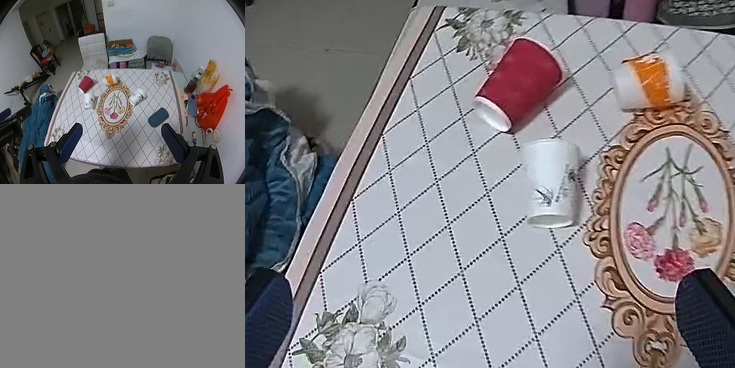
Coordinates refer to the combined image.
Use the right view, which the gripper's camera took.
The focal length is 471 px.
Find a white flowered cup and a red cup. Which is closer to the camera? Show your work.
White flowered cup: pixel (553, 185), depth: about 51.6 cm
Red cup: pixel (520, 83), depth: about 60.4 cm
Depths: 51.6 < 60.4
Closer to the camera: white flowered cup
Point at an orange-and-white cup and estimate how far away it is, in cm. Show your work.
Location: (648, 83)
Endpoints: (644, 55), (655, 109)
Size in pixels = sqrt((655 - 644)^2 + (109 - 55)^2) = 55 px
True size: about 7.3 cm
Distance = focal length * true size / size in pixels = 471 * 7.3 / 55 = 62.5 cm
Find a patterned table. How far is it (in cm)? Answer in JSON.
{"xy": [478, 303], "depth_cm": 50.4}
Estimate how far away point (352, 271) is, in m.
0.54
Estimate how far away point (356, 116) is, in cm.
162.1
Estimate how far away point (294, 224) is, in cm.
101.0
